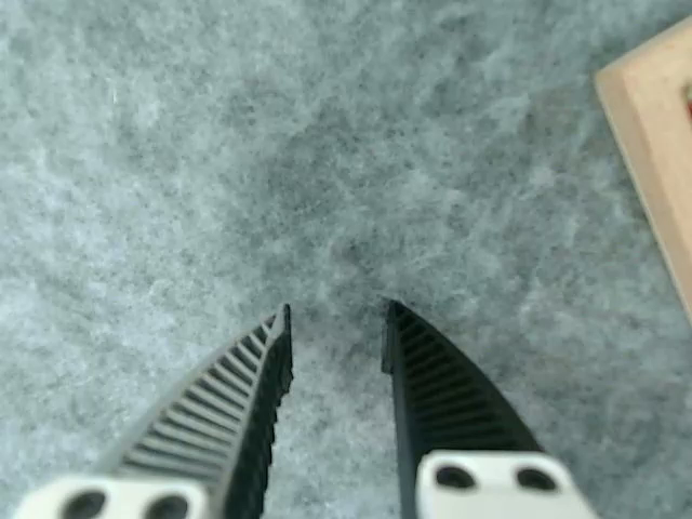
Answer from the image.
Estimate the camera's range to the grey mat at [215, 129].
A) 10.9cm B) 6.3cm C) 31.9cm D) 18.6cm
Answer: A
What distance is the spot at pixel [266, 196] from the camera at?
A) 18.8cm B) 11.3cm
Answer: B
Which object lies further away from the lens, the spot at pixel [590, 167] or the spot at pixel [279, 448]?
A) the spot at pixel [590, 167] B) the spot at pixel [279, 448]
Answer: B
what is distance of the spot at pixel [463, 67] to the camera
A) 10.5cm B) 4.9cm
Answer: A
